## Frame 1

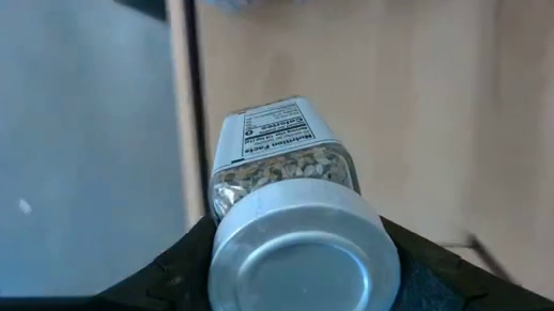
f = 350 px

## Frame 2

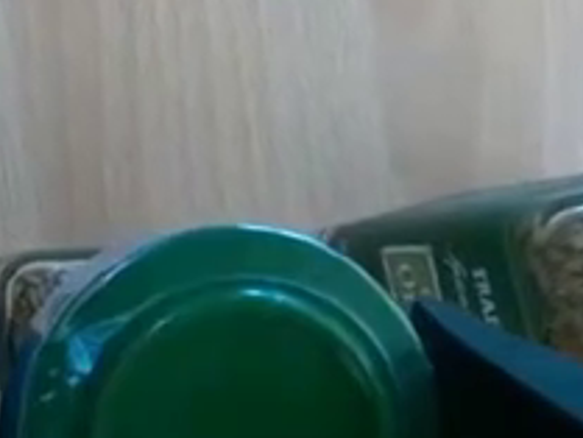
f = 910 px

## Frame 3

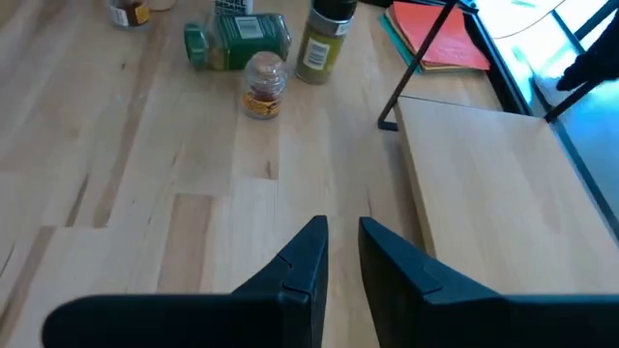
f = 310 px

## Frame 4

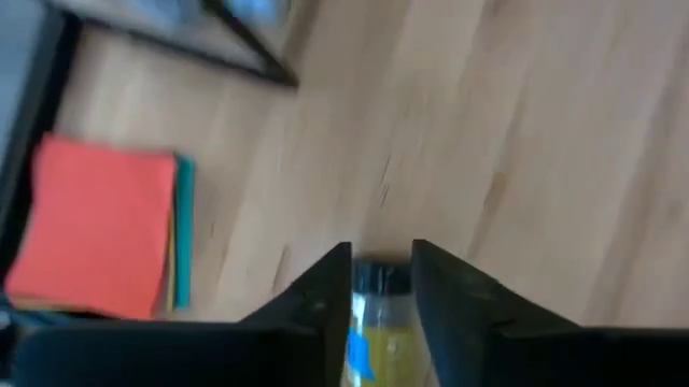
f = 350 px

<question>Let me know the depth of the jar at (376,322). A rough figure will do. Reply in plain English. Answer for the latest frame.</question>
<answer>Depth: 0.22 m.</answer>
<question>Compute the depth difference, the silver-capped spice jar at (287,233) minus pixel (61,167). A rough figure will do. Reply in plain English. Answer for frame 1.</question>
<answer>About -1.25 m.</answer>
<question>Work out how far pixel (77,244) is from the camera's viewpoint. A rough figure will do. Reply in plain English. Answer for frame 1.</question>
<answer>Maybe 1.36 m.</answer>
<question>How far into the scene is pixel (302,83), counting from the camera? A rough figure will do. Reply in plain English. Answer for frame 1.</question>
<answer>Around 0.26 m.</answer>
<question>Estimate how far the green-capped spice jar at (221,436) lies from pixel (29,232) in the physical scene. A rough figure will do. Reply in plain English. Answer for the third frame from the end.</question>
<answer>Straight line: 0.11 m.</answer>
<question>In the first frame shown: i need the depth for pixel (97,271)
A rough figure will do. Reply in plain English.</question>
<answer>Depth: 1.36 m.</answer>
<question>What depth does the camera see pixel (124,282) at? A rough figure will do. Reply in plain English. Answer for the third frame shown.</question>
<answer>I'd estimate 0.22 m.</answer>
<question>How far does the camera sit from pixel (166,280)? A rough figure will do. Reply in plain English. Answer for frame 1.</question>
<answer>The depth is 0.06 m.</answer>
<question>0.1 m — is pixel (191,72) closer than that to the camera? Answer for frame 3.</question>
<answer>No</answer>
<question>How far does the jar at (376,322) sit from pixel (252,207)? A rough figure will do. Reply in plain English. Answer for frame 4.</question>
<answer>Close to 0.13 m.</answer>
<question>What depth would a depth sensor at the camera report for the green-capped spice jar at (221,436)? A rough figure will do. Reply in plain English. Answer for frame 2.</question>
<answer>Roughly 0.09 m from the viewpoint.</answer>
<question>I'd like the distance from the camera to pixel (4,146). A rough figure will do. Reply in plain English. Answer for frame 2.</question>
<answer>The camera is 0.18 m from pixel (4,146).</answer>
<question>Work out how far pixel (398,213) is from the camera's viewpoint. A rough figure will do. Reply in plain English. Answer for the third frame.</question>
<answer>0.31 m.</answer>
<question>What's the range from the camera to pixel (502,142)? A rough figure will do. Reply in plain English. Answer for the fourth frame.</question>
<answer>Estimated at 0.25 m.</answer>
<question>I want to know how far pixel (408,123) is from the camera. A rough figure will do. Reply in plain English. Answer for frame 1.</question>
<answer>Around 0.25 m.</answer>
